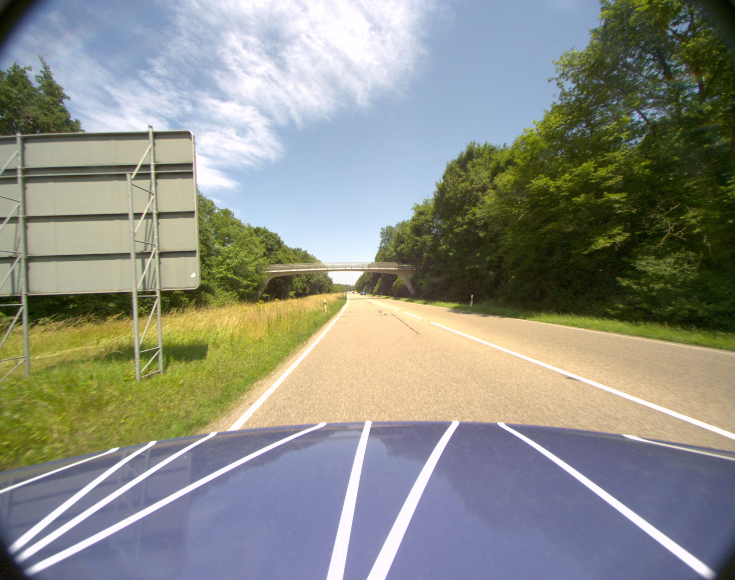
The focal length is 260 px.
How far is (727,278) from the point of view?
867 cm

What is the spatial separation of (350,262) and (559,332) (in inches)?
1605

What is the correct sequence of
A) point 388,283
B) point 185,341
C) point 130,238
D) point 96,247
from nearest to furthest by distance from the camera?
1. point 130,238
2. point 96,247
3. point 185,341
4. point 388,283

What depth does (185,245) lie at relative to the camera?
5037mm

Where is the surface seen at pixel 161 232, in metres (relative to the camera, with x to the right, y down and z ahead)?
(-4.05, -1.17, 5.04)

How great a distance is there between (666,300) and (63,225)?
57.8ft

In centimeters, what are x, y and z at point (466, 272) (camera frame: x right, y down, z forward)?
(944, -202, 2494)

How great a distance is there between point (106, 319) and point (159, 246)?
678 inches

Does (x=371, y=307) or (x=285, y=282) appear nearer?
(x=371, y=307)

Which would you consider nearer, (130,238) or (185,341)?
(130,238)

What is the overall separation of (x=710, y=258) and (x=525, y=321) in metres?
6.44

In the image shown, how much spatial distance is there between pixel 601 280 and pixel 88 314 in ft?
95.0

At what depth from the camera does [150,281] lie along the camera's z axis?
5064 millimetres

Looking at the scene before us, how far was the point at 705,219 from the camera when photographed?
31.4 feet

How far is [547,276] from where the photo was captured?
53.7 ft

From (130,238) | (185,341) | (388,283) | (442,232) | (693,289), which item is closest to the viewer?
(130,238)

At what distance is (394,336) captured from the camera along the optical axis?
909 centimetres

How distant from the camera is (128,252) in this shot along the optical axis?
506 centimetres

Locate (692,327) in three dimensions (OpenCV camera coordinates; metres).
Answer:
(11.07, 1.18, 8.82)

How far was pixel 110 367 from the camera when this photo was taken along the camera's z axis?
6160 mm

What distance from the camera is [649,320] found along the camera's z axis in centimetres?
1023

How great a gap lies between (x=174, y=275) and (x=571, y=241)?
59.4 feet

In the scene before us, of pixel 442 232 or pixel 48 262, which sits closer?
pixel 48 262
